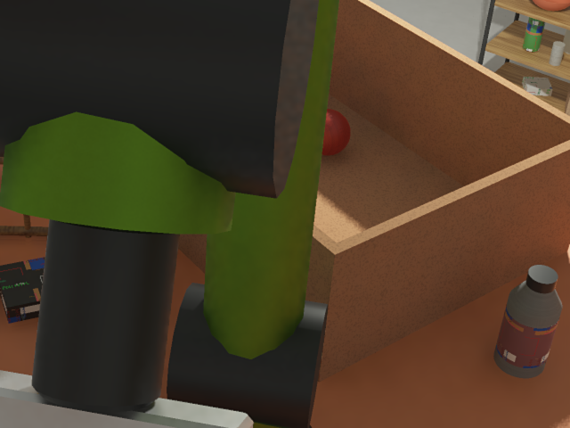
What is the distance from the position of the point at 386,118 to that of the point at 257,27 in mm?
1172

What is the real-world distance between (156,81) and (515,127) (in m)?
1.016

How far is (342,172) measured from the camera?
1.407 meters

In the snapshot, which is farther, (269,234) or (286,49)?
(269,234)

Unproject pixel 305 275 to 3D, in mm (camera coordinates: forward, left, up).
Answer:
(843, -17, -49)

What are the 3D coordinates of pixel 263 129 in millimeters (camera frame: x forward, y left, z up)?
(334, 7, 27)

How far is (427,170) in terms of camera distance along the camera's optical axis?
4.676 ft

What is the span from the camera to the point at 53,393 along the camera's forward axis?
37.2 centimetres

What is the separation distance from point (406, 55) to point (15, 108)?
1.105 metres

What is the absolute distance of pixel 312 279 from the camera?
104.3 cm

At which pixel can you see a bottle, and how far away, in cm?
[529,325], 108.0 cm

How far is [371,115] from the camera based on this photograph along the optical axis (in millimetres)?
1508

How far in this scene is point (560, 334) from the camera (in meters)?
1.183

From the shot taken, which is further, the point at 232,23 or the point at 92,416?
the point at 92,416

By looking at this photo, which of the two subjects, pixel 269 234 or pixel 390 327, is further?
pixel 390 327

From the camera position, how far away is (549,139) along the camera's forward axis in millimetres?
1255

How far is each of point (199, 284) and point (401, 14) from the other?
3114 millimetres

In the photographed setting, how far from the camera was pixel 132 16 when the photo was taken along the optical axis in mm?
326
